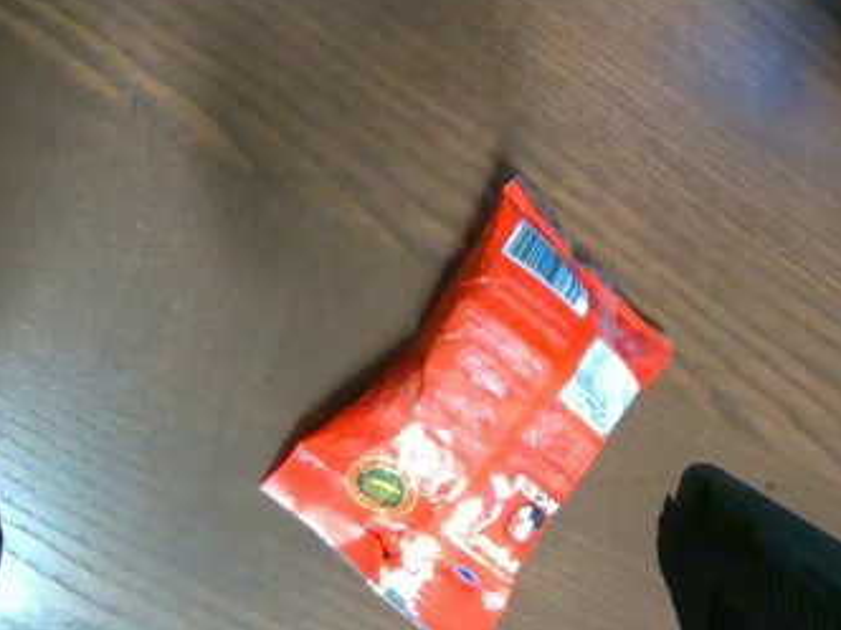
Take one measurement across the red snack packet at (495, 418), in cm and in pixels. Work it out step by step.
Physical span ~ 16.1 cm
Endpoints: (366, 577), (606, 283)
Apparent span = sqrt((606 - 366)**2 + (577 - 283)**2) = 380 px
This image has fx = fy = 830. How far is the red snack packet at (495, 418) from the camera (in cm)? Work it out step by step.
Distance from the camera = focal length * physical span / apparent span = 830 * 16.1 / 380 = 35.2 cm
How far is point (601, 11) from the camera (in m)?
0.402
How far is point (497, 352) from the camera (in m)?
0.329
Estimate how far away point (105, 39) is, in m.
0.343
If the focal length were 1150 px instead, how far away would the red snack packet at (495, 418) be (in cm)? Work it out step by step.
Distance from the camera = focal length * physical span / apparent span = 1150 * 16.1 / 380 = 48.7 cm
